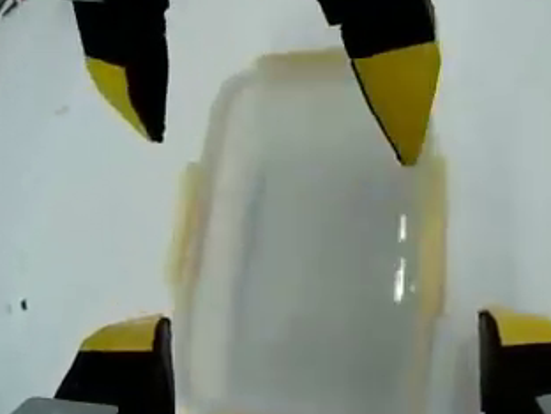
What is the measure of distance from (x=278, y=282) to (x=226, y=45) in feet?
0.659

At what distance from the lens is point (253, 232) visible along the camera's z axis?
23.6 centimetres

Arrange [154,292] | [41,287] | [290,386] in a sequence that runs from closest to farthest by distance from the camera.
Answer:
1. [290,386]
2. [154,292]
3. [41,287]

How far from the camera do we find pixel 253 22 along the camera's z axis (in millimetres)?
296

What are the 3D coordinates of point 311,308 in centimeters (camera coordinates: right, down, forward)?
(1.9, 5.9, 20.9)

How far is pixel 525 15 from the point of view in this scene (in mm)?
206

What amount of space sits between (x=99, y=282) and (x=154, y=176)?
0.096 meters

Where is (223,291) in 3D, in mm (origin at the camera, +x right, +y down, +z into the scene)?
(-33, 53, 232)

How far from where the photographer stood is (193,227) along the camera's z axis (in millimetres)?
254

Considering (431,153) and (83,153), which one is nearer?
(431,153)

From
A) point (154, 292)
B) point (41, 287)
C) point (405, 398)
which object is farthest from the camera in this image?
point (41, 287)

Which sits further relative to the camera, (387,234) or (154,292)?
(154,292)

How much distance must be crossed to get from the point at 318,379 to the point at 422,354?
0.192 feet

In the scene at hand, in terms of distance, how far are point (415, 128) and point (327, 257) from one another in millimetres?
131

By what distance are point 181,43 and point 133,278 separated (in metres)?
0.213

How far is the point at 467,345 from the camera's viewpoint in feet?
0.565

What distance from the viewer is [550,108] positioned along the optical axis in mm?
185

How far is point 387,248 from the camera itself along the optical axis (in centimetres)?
20.4

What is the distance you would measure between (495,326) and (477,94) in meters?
0.172

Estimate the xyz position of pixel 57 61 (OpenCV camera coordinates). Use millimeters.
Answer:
(-299, -177, 412)

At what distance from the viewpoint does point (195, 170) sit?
0.268 m

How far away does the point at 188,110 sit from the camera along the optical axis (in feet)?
0.946

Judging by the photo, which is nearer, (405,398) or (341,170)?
(405,398)
